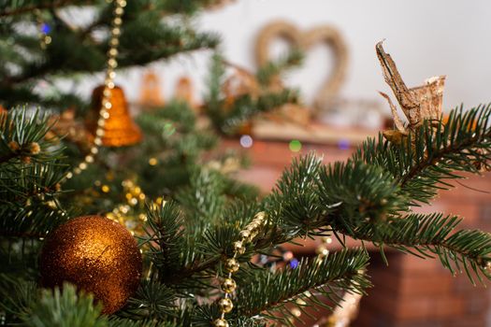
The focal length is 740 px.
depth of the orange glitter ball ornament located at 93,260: 20 inches
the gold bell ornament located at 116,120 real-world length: 3 inches
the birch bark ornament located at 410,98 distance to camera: 20 inches
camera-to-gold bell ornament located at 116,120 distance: 30 inches
